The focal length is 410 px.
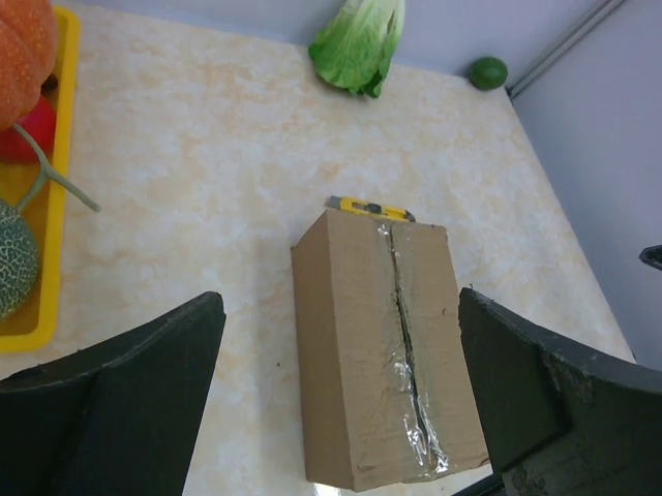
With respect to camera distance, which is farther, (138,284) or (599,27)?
(599,27)

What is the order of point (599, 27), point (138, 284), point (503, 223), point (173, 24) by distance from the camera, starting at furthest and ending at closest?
point (599, 27) → point (503, 223) → point (173, 24) → point (138, 284)

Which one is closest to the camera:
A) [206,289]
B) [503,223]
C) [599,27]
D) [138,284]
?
[138,284]

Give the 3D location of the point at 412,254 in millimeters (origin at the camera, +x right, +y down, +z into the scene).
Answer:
(88, 7, 467)

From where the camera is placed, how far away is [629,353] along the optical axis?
0.753 metres

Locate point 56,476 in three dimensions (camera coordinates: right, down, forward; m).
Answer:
(-0.047, 0.038, 0.067)

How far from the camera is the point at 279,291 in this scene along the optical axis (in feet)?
1.600

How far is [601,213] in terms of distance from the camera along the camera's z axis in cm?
84.3

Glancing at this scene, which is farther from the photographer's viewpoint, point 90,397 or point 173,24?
point 173,24

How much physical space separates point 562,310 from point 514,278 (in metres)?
0.114

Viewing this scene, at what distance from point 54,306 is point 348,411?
10.31 inches

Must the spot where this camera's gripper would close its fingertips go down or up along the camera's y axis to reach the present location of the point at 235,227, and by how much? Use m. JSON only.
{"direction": "up", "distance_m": 0.045}

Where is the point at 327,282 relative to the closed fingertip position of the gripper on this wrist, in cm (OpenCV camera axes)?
(-1.0, 1.5, 26.4)

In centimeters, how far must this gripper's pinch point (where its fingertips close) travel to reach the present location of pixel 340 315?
25.0

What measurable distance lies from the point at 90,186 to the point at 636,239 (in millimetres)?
935

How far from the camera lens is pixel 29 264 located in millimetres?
317

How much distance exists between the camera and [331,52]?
62.9cm

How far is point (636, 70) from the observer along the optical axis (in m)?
0.771

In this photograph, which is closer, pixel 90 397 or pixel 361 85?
pixel 90 397

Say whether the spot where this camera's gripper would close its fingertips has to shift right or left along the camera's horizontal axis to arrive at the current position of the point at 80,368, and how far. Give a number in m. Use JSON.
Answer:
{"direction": "left", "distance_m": 0.051}

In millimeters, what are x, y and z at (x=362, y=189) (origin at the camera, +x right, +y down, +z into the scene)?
(40, -90, 614)

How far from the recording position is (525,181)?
825 mm

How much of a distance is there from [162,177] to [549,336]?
0.473m

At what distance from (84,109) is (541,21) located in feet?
2.772

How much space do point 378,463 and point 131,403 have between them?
0.318 metres

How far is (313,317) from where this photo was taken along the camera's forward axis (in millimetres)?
434

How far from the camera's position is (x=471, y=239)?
679mm
